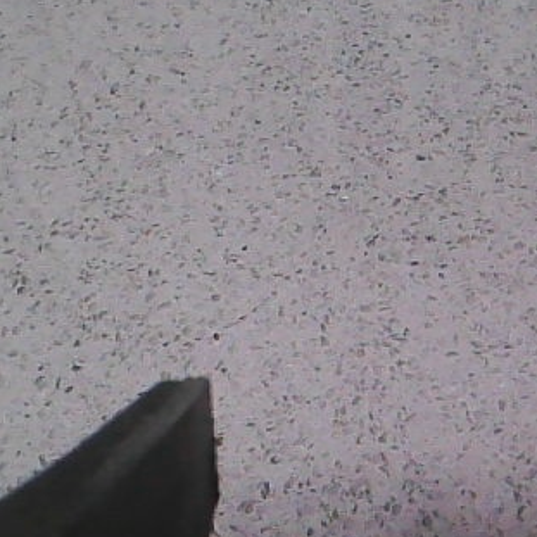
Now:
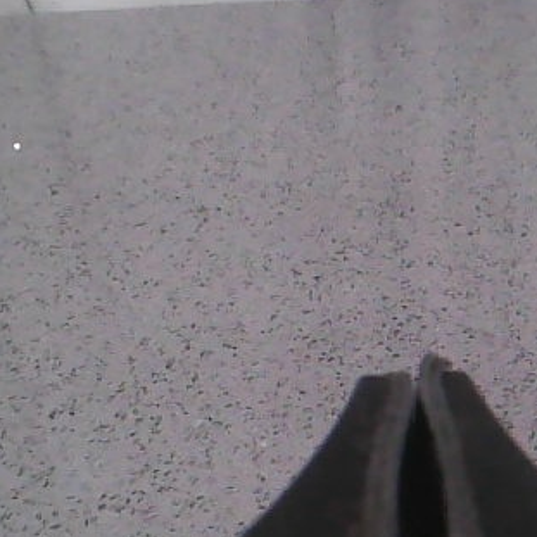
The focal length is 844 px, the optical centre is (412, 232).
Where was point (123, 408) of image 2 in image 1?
[68, 134]
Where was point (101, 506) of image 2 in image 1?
[53, 233]
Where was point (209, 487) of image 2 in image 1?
[165, 215]
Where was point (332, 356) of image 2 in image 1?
[288, 85]
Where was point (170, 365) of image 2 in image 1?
[114, 90]
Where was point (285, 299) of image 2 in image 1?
[236, 22]
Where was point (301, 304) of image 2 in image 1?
[253, 28]
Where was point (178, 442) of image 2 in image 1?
[129, 171]
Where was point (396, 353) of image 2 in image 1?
[356, 82]
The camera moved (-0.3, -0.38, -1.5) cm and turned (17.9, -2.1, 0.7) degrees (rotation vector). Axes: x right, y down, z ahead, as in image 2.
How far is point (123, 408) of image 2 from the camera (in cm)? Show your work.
Same point in image 1: (68, 134)
Lens distortion: small
Without the rotation = (68, 134) rotated by (-17.9, 2.1, -0.7) degrees = (100, 404)
Disparity in x = 100 − 123 = -23 px
Pixels from centre = 100 − 412 = -312 px
Depth = (focal length × move right − pixels from centre × move ahead) ÷ disparity = (844 × (-0.3) − (-312) × (-1.5)) ÷ (-23) = (-253.2 − 468) ÷ (-23) = -721.2 ÷ (-23) = 31.4 cm
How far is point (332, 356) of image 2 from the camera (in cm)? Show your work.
Same point in image 1: (288, 85)
Lens distortion: small
Without the rotation = (288, 85) rotated by (-17.9, 2.1, -0.7) degrees = (320, 352)
Disparity in x = 320 − 332 = -12 px
Pixels from centre = 320 − 412 = -92 px
Depth = (focal length × move right − pixels from centre × move ahead) ÷ disparity = (844 × (-0.3) − (-92) × (-1.5)) ÷ (-12) = (-253.2 − 138) ÷ (-12) = -391.2 ÷ (-12) = 32.6 cm
